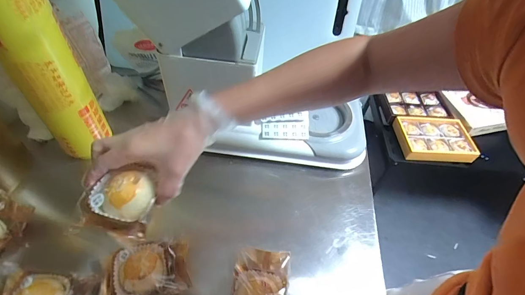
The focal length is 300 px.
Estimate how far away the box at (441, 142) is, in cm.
117.7
